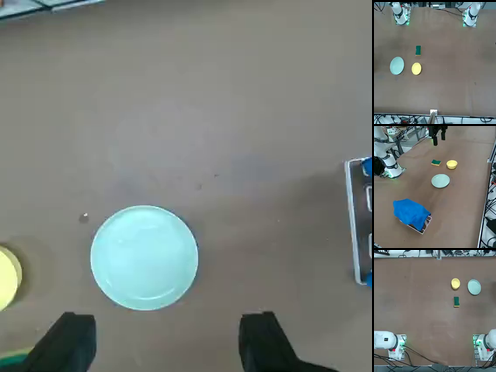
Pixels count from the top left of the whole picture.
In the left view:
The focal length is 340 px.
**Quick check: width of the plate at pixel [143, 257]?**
About 0.185 metres across.

